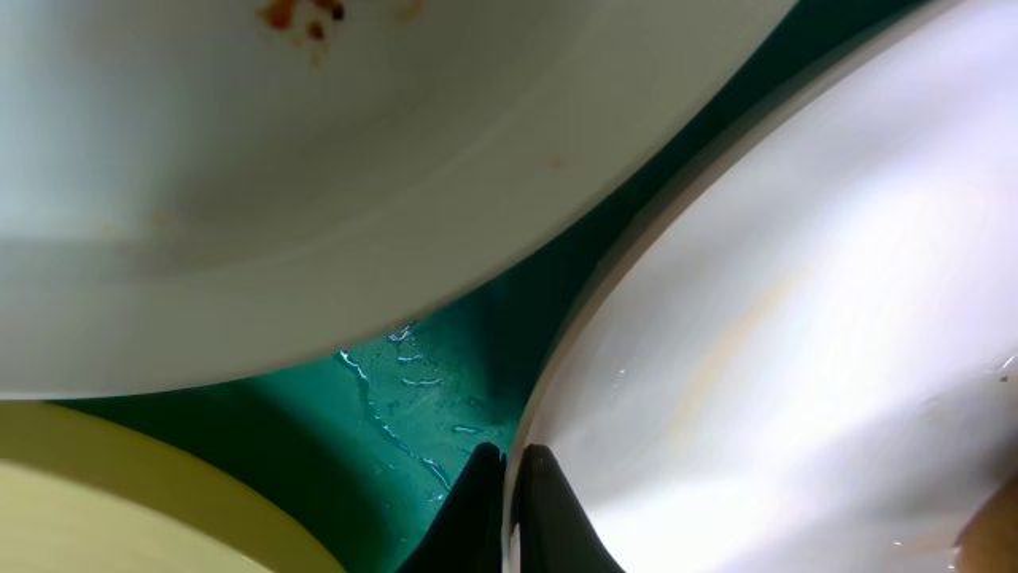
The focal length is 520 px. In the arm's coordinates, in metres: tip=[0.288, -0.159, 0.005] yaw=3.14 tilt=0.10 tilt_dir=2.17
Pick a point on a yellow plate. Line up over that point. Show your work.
Yellow plate: pixel (115, 503)
Spot straight below the gripper: (503, 431)
Error right in the picture ≈ -0.062 m
Error up in the picture ≈ 0.007 m (measured in the arm's xy plane; from this camera angle, the point appears below the landing spot)
Picture right, in the arm's axes = (cos(yaw), sin(yaw)) = (cos(3.14), sin(3.14)) = (-1.000, 0.002)
Picture up, in the arm's axes = (-sin(yaw), cos(yaw)) = (-0.002, -1.000)
Move = error right × picture right + error up × picture up = -0.062 × (-1.000, 0.002) + 0.007 × (-0.002, -1.000) = (0.062, -0.007) m
New position = tip + move = (0.288, -0.159) + (0.062, -0.007) = (0.350, -0.166) m
Distance to move = √(0.062² + (-0.007)²) = 0.062 m
Lined up already (within 0.02 m)? 0.062 ≥ 0.02, so no
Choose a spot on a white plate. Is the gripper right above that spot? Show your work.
White plate: pixel (772, 408)
Spot straight below the gripper: (503, 431)
Error right in the picture ≈ 0.054 m
Error up in the picture ≈ 0.005 m
Picture right, in the arm's axes = (cos(yaw), sin(yaw)) = (cos(3.14), sin(3.14)) = (-1.000, 0.002)
Picture up, in the arm's axes = (-sin(yaw), cos(yaw)) = (-0.002, -1.000)
Move = error right × picture right + error up × picture up = 0.054 × (-1.000, 0.002) + 0.005 × (-0.002, -1.000) = (-0.054, -0.005) m
New position = tip + move = (0.288, -0.159) + (-0.054, -0.005) = (0.234, -0.164) m
Distance to move = √((-0.054)² + (-0.005)²) = 0.054 m
Lined up (within 0.02 m)? 0.054 ≥ 0.02, so no
